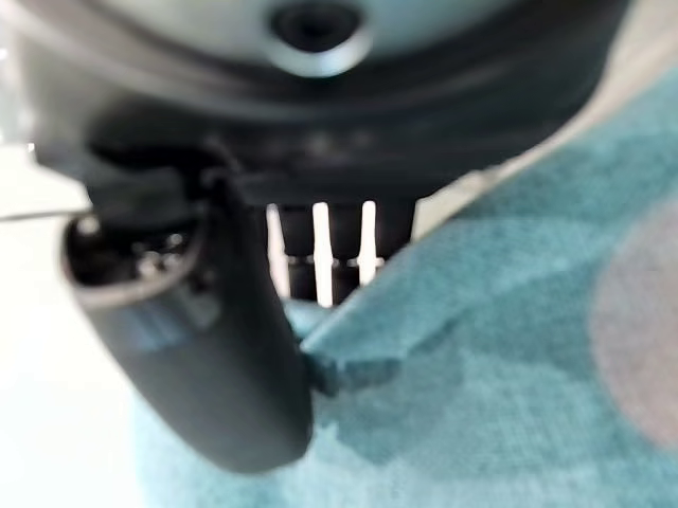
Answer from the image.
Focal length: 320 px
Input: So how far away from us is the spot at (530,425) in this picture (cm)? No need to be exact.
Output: 9 centimetres.
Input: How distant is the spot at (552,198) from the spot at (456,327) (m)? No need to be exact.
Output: 0.06 metres.
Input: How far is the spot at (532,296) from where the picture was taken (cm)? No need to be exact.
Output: 11 centimetres.
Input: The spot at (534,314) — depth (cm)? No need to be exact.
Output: 9 centimetres.
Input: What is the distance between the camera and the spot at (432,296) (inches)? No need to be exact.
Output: 4 inches.
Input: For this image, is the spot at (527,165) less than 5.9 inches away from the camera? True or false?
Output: True.
